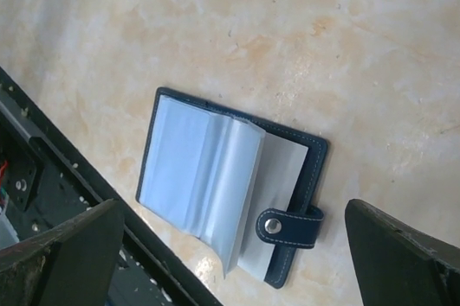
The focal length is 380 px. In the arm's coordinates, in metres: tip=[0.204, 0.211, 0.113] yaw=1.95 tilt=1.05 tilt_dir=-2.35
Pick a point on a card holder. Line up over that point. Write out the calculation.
Card holder: at (223, 181)
Spot straight below the gripper: (329, 194)
Error right in the image: about -0.071 m
Error up in the image: about 0.007 m
Image right, in the arm's axes = (cos(yaw), sin(yaw)) = (cos(1.95), sin(1.95)) = (-0.370, 0.929)
Image up, in the arm's axes = (-sin(yaw), cos(yaw)) = (-0.929, -0.370)
Move = error right * image right + error up * image up = -0.071 * (-0.370, 0.929) + 0.007 * (-0.929, -0.370) = (0.020, -0.069) m
Goal = tip + move = (0.204, 0.211) + (0.020, -0.069) = (0.224, 0.142) m
Distance to move = sqrt(0.020^2 + (-0.069)^2) = 0.072 m
Lined up before the move (within 0.02 m)? 0.072 >= 0.02, so no
